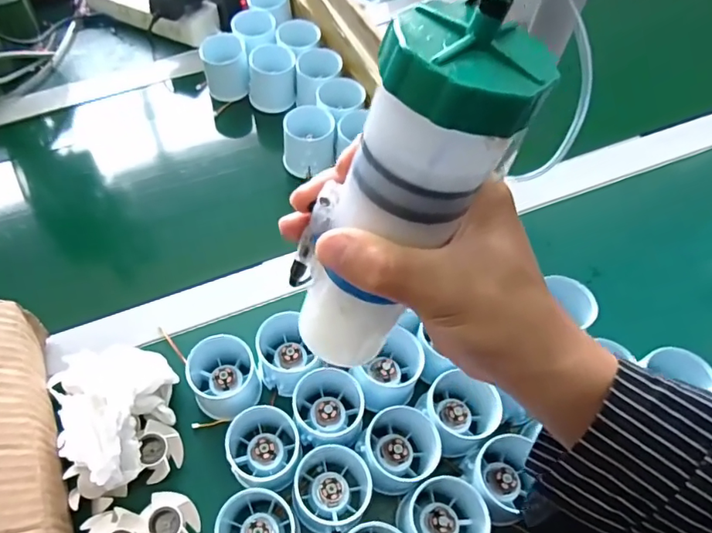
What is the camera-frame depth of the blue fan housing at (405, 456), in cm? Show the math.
Edge pixels: (400, 405), (400, 496)
Actual size across the view: about 6.7 cm
Size in the image = 496 - 405 = 91 px
Focal length: about 510 px
Distance = focal length * actual size / size in the image = 510 * 6.7 / 91 = 37.5 cm
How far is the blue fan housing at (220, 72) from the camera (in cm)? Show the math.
Edge pixels: (217, 33), (236, 101)
Actual size across the view: about 8.2 cm
Size in the image = sqrt((236 - 217)^2 + (101 - 33)^2) = 71 px
Distance = focal length * actual size / size in the image = 510 * 8.2 / 71 = 58.9 cm
